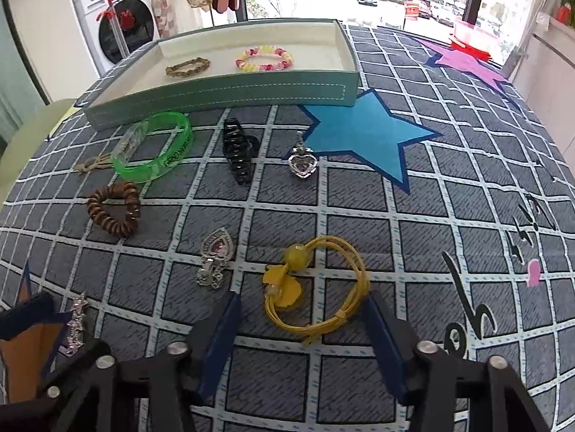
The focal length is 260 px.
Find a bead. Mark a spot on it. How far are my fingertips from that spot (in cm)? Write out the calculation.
Where the fingertips would meet: at (302, 303), depth ≈ 12.9 cm
Bead: at (297, 257), depth ≈ 12.8 cm
Ahead = object depth - fingertip depth = 12.8 - 12.9 = -0.1 cm
Right of the fingertips ≈ -0.3 cm
Down from the fingertips ≈ -2.4 cm
Distance = sqrt(ahead^2 + right^2 + down^2) = sqrt((-0.1)^2 + (-0.3)^2 + (-2.4)^2) = 2.4 cm
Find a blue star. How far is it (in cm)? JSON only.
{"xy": [365, 131], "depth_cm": 19.1}
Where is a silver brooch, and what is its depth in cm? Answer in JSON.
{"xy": [217, 249], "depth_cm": 13.9}
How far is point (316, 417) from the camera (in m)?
0.096
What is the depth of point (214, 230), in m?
0.146
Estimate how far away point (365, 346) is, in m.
0.113
